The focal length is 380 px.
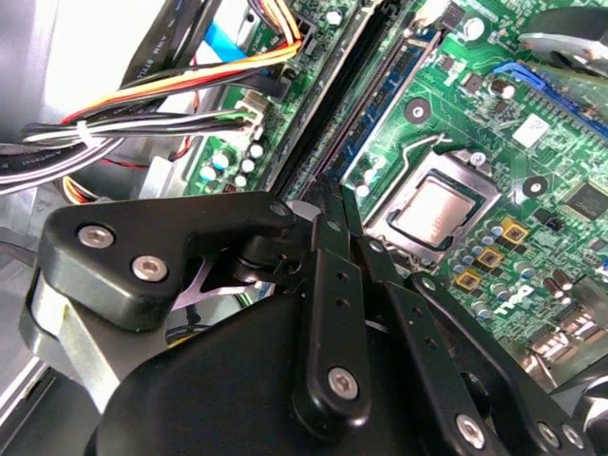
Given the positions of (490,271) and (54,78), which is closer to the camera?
(54,78)

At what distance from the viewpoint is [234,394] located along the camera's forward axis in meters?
0.063

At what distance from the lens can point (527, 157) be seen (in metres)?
0.183

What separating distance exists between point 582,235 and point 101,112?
0.786ft

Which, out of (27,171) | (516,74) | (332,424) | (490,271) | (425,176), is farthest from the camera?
(490,271)

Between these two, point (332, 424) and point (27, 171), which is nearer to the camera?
point (332, 424)

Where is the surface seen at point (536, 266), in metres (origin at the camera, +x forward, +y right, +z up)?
(0.216, 0.135, -0.024)

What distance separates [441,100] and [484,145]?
33mm

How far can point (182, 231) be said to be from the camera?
0.293 ft

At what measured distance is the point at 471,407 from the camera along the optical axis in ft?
0.242

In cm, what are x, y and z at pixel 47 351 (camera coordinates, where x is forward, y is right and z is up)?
(8.1, -5.6, -2.8)

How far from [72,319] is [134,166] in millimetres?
153

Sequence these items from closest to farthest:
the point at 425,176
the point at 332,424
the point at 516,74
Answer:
the point at 332,424 → the point at 516,74 → the point at 425,176

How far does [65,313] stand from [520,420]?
10.0 cm

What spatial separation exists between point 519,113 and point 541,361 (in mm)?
167

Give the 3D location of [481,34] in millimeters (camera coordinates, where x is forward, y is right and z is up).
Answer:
(157, 75, 80)

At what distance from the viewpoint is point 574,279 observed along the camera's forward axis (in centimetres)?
21.9

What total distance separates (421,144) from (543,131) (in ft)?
0.188

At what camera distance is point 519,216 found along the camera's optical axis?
0.655 ft

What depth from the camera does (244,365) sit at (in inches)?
2.71

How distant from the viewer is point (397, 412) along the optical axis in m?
0.074

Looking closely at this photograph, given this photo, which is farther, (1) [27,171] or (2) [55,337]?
(1) [27,171]

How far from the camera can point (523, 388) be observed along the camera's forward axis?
3.63 inches
